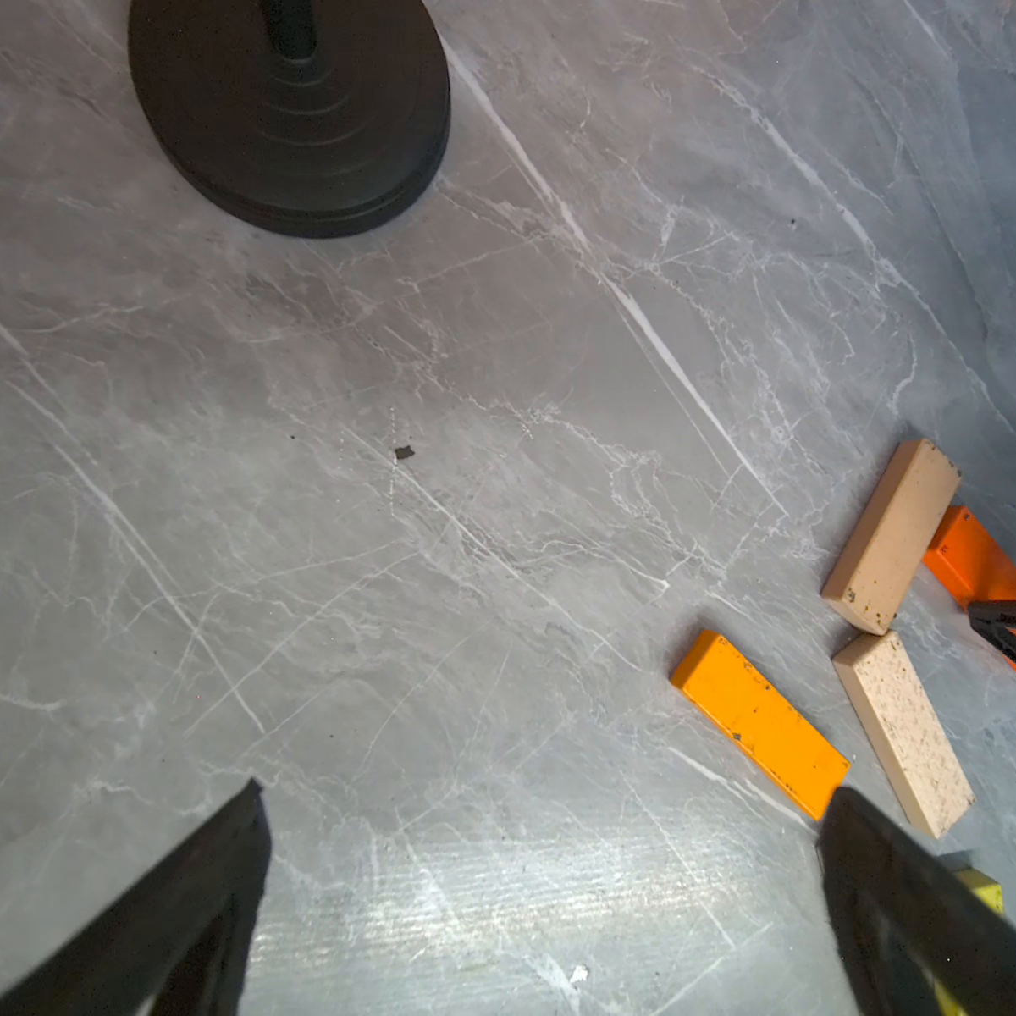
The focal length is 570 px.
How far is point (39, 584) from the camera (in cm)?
19.2
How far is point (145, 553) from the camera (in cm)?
20.1
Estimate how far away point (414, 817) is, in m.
0.217
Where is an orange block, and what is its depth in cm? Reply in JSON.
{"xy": [966, 559], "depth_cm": 27.8}
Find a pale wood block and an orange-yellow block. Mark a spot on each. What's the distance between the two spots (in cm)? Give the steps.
Pale wood block: at (875, 668), depth ≈ 25.7 cm
Orange-yellow block: at (717, 679), depth ≈ 23.7 cm
Offset across the image ≈ 7.8 cm
Depth offset = 25.7 - 23.7 = 2.0 cm
Total distance = √(offset across the image² + depth offset²) = √(7.8² + 2.0²) = 8.1 cm
